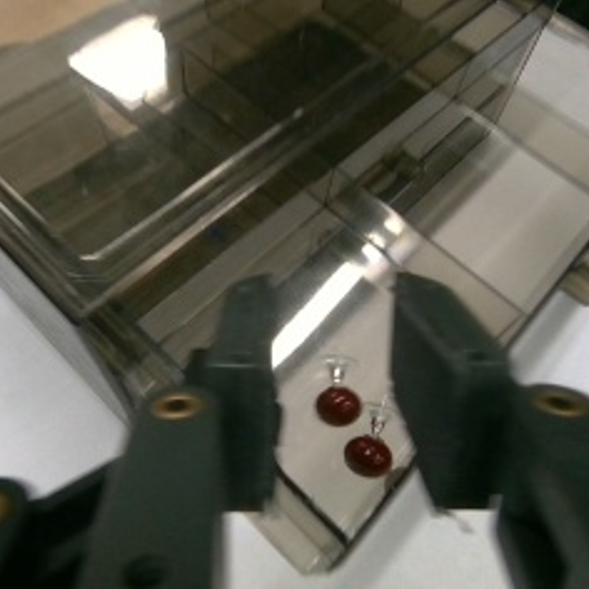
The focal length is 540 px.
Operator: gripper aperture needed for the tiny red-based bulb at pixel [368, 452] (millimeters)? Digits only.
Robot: 10
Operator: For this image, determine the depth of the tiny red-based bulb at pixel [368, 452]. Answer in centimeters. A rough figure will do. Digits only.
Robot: 12
